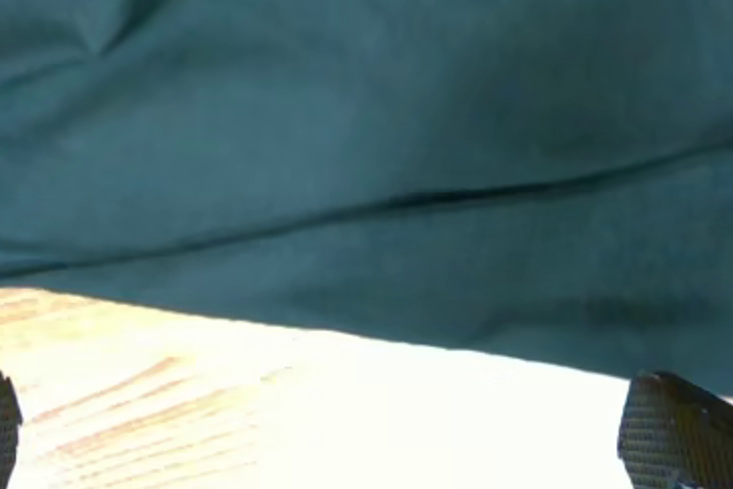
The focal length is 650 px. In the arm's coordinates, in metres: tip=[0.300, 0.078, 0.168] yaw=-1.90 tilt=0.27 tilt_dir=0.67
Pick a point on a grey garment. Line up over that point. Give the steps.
Grey garment: pixel (465, 77)
Spot straight below the gripper: (422, 132)
Gap right in the image ≈ 0.015 m
Gap up in the image ≈ 0.023 m
Image right, in the arm's axes = (cos(yaw), sin(yaw)) = (cos(-1.90), sin(-1.90)) = (-0.323, -0.946)
Image up, in the arm's axes = (-sin(yaw), cos(yaw)) = (0.946, -0.323)
Move = gap right × image right + gap up × image up = 0.015 × (-0.323, -0.946) + 0.023 × (0.946, -0.323) = (0.017, -0.022) m
Goal = tip + move = (0.300, 0.078) + (0.017, -0.022) = (0.317, 0.056) m
Distance to move = √(0.017² + (-0.022)²) = 0.028 m
Lined up to begin with (within 0.02 m)? 0.028 ≥ 0.02, so no
